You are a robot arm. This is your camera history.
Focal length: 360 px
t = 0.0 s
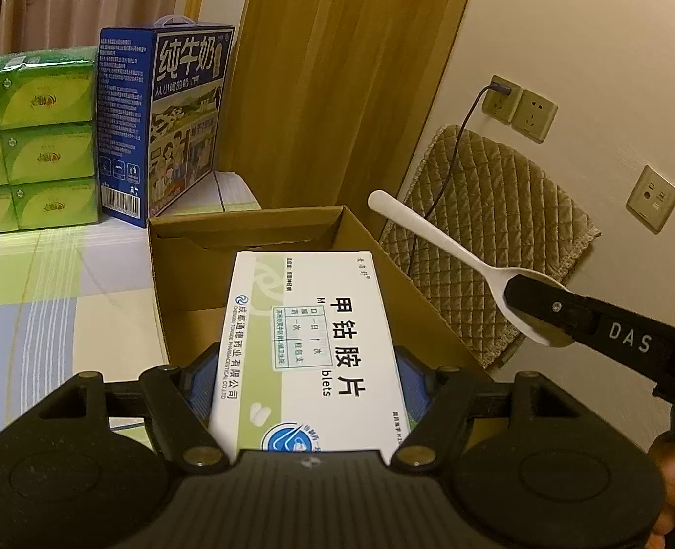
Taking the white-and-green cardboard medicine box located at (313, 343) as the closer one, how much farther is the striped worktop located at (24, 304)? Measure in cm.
17.3 centimeters.
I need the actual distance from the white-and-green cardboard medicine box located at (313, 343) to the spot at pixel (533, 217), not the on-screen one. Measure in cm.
61.5 centimeters.
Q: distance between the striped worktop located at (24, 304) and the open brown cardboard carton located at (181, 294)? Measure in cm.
20.3 centimeters.
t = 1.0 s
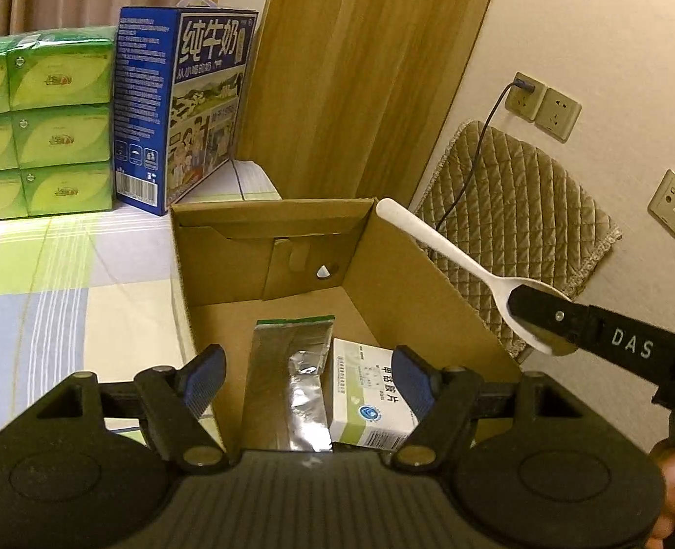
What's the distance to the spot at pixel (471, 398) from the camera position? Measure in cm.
8.4 centimeters.
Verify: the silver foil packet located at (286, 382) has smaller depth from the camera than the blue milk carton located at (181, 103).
Yep.
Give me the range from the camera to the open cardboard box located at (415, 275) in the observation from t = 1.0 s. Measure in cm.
33.9 centimeters.
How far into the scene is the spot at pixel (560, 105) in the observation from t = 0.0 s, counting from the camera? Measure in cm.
55.8 centimeters.
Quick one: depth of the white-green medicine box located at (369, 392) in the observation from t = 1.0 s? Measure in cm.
29.1 centimeters.
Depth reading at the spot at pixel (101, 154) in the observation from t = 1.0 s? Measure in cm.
36.8 centimeters.
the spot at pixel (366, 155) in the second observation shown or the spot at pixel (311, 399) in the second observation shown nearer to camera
The spot at pixel (311, 399) in the second observation shown.
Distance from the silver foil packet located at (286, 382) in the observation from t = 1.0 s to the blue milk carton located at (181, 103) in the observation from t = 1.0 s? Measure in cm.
34.8 centimeters.
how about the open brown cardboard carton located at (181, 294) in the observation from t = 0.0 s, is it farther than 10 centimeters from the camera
Yep.
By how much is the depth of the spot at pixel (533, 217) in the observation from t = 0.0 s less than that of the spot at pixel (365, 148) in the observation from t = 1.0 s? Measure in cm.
16.1 centimeters.
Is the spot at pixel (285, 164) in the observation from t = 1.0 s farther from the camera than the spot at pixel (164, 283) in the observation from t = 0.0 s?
Yep.
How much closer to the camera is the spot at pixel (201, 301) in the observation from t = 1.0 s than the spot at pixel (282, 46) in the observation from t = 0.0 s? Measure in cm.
17.6 centimeters.
